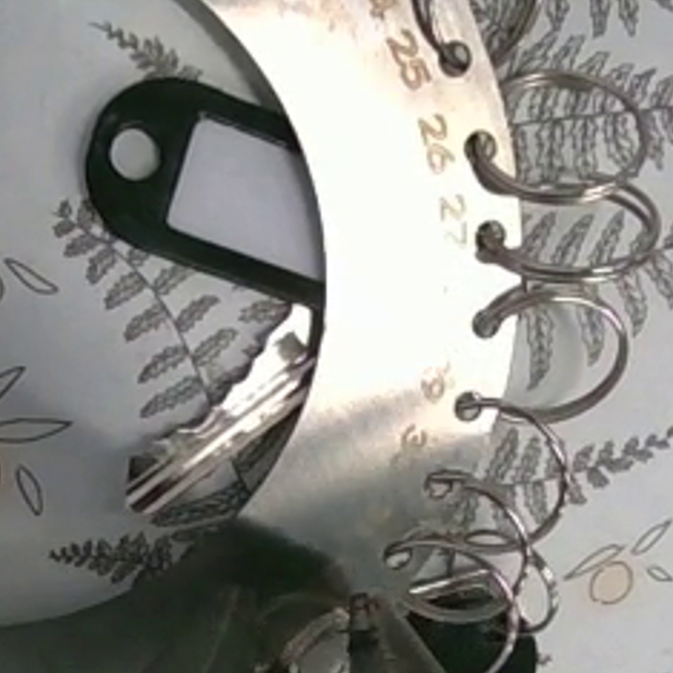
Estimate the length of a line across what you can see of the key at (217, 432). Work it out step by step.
Physical size ≈ 3.3 cm
Endpoints: (136, 512), (311, 343)
Size in the image = sqrt((311 - 136)^2 + (512 - 343)^2) = 243 px
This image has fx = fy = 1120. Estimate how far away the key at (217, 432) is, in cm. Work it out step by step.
Distance = focal length * physical size / size in the image = 1120 * 3.3 / 243 = 15.2 cm
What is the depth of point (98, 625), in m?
0.153
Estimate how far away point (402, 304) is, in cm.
15.0
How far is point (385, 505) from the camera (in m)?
0.158
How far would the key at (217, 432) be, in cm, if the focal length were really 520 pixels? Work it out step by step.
Distance = focal length * physical size / size in the image = 520 * 3.3 / 243 = 7.1 cm
